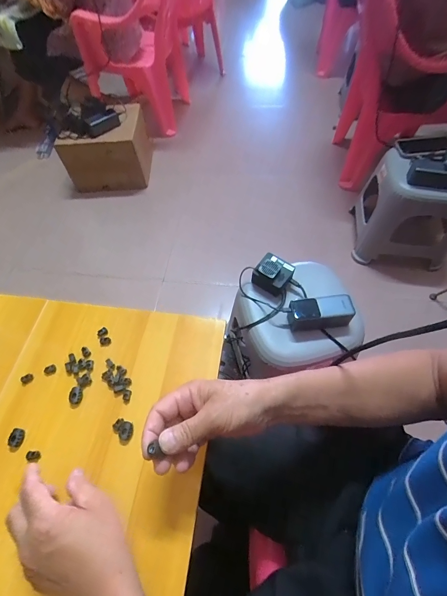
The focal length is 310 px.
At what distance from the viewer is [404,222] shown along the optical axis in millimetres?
944

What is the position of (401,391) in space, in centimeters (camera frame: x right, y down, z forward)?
(20.0, 10.6, 34.7)

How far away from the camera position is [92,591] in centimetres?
26.6

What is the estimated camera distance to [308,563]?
39.5cm

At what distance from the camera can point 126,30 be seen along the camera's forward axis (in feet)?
3.89

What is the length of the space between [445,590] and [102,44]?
65.37 inches

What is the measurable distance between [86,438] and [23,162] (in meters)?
1.63

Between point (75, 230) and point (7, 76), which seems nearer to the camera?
point (75, 230)

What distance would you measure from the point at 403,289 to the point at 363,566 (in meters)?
0.92

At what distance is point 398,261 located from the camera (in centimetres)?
108.7

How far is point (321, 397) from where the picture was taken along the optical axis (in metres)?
0.34

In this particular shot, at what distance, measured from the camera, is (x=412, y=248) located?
3.407ft

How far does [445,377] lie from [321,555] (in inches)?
10.74

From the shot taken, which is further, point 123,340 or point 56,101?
point 56,101

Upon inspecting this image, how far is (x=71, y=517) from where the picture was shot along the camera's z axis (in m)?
0.30

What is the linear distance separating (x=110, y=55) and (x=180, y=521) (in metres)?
1.55

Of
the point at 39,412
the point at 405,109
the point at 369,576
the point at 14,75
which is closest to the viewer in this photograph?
the point at 369,576

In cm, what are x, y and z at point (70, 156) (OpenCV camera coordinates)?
(-60.7, -55.9, 121.8)

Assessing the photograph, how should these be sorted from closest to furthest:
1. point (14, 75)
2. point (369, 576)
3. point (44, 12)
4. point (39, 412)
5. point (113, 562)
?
1. point (113, 562)
2. point (369, 576)
3. point (39, 412)
4. point (44, 12)
5. point (14, 75)

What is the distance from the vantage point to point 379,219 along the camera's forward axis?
961 mm

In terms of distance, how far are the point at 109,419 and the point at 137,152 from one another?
1099 millimetres

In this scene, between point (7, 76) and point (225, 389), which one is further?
point (7, 76)

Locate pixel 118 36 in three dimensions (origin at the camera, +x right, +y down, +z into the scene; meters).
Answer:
(-0.404, -1.008, 1.185)
